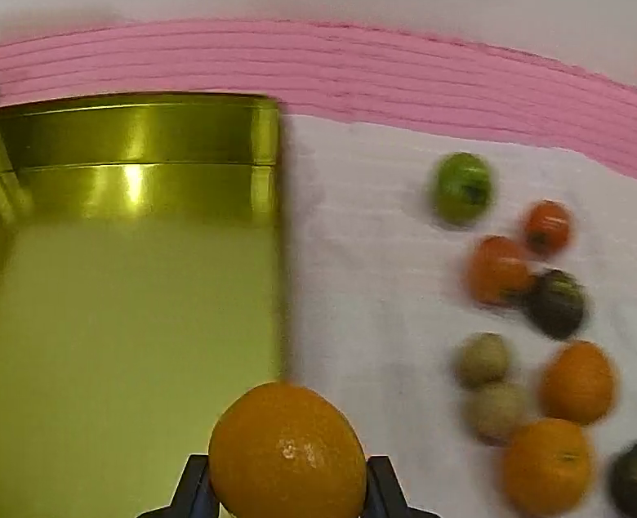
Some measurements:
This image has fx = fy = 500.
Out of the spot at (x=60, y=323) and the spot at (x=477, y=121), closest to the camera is the spot at (x=60, y=323).
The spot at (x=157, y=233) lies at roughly twenty-four centimetres from the camera.
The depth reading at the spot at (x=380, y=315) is twenty-three centimetres.
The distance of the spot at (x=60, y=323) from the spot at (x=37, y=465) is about seven centimetres.
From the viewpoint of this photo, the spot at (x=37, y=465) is seventeen centimetres away.
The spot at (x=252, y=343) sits twenty-one centimetres from the camera.
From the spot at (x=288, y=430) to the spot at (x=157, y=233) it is seventeen centimetres.
